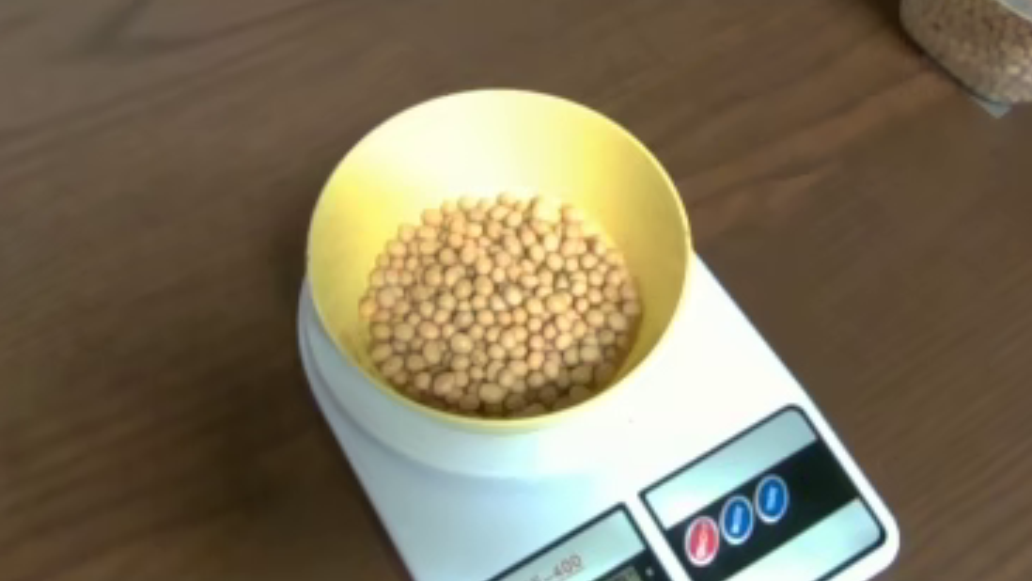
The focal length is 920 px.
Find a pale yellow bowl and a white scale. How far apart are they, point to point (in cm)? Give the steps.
Pale yellow bowl: at (489, 139), depth ~ 32.2 cm
White scale: at (633, 540), depth ~ 30.8 cm
Gap in the image plane ~ 14.5 cm
Depth gap = 32.2 - 30.8 = 1.4 cm
Total distance = sqrt(gap in the image plane**2 + depth gap**2) = sqrt(14.5**2 + 1.4**2) = 14.6 cm
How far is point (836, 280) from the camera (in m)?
0.371
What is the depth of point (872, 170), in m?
0.395
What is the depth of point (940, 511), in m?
0.327
